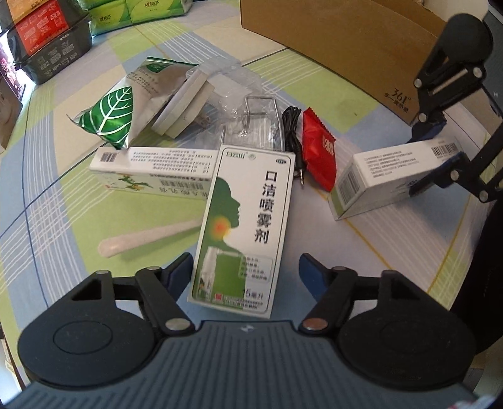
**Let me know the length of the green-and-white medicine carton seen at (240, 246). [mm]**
Best guess, 111 mm.

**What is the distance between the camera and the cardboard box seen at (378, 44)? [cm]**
I'd say 20 cm.

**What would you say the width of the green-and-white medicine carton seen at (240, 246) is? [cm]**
About 5 cm across.

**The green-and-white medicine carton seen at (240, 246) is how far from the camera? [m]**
Maybe 0.15 m.

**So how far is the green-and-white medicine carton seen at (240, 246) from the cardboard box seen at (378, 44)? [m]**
I'd say 0.27 m.

